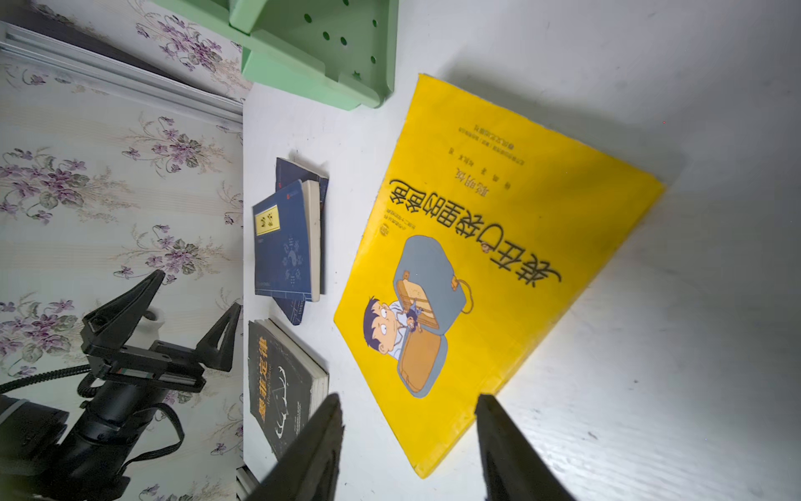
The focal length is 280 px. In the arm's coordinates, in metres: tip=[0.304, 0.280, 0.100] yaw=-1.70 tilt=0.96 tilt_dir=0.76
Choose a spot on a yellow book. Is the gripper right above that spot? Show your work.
Yellow book: at (505, 214)
Where the gripper would land: (513, 359)
Gap right in the image ≈ -0.001 m
Gap up in the image ≈ 0.070 m
Image right, in the arm's axes = (cos(yaw), sin(yaw)) = (cos(-1.70), sin(-1.70)) = (-0.129, -0.992)
Image up, in the arm's axes = (-sin(yaw), cos(yaw)) = (0.992, -0.129)
Move = gap right × image right + gap up × image up = -0.001 × (-0.129, -0.992) + 0.070 × (0.992, -0.129) = (0.070, -0.008) m
Target = tip + move = (0.304, 0.280) + (0.070, -0.008) = (0.374, 0.272) m
Length of the move = √(0.070² + (-0.008)²) = 0.070 m
Lined up (within 0.02 m)? 0.070 ≥ 0.02, so no
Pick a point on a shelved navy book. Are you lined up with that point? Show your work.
Shelved navy book: at (288, 213)
Where the gripper would land: (513, 359)
Gap right in the image ≈ -0.285 m
Gap up in the image ≈ 0.111 m
Image right, in the arm's axes = (cos(yaw), sin(yaw)) = (cos(-1.70), sin(-1.70)) = (-0.129, -0.992)
Image up, in the arm's axes = (-sin(yaw), cos(yaw)) = (0.992, -0.129)
Move = gap right × image right + gap up × image up = -0.285 × (-0.129, -0.992) + 0.111 × (0.992, -0.129) = (0.147, 0.268) m
Target = tip + move = (0.304, 0.280) + (0.147, 0.268) = (0.451, 0.548) m
Length of the move = √(0.147² + 0.268²) = 0.306 m
Lined up (within 0.02 m)? 0.306 ≥ 0.02, so no
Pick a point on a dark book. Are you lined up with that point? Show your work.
Dark book: at (288, 380)
Where the gripper would land: (513, 359)
Gap right in the image ≈ -0.299 m
Gap up in the image ≈ -0.086 m
Image right, in the arm's axes = (cos(yaw), sin(yaw)) = (cos(-1.70), sin(-1.70)) = (-0.129, -0.992)
Image up, in the arm's axes = (-sin(yaw), cos(yaw)) = (0.992, -0.129)
Move = gap right × image right + gap up × image up = -0.299 × (-0.129, -0.992) + (-0.086) × (0.992, -0.129) = (-0.047, 0.308) m
Target = tip + move = (0.304, 0.280) + (-0.047, 0.308) = (0.257, 0.588) m
Length of the move = √((-0.047)² + 0.308²) = 0.312 m
Lined up (within 0.02 m)? 0.312 ≥ 0.02, so no
